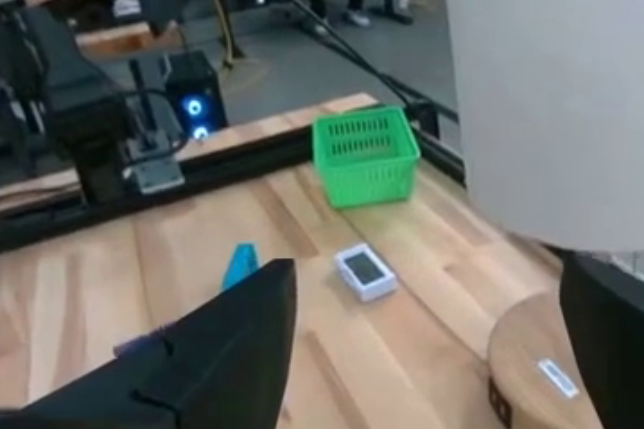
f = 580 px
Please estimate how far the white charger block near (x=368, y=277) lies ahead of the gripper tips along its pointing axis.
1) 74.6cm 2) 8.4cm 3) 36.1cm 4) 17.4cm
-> 3
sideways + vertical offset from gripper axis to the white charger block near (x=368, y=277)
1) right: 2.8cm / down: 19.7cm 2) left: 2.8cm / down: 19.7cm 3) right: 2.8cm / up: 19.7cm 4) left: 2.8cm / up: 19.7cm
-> 2
